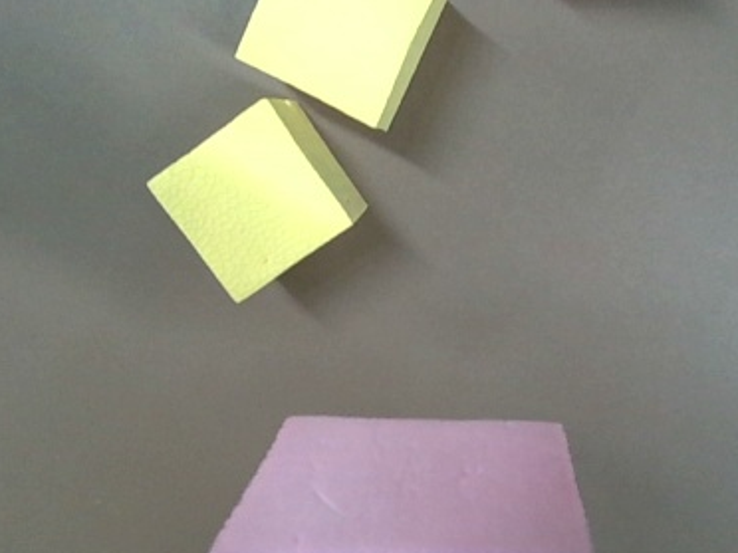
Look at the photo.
- How far does point column 50, row 444 lie from the point of view of this shot? No need to be exact.
- 419 millimetres
- Checking: how far is point column 641, row 433 from my camera right now? No need to be exact.
- 381 millimetres
- I want to know how far point column 86, row 371 is from the camera. No need to be exact.
- 409 millimetres
- Depth estimate for point column 233, row 135, please. No need to be exact.
- 315 millimetres
- Can you tell how far point column 246, row 88 is from the camera? No need to be exact.
- 374 millimetres
- How far from point column 86, row 371 is point column 233, row 135? No need to be exact.
- 167 millimetres
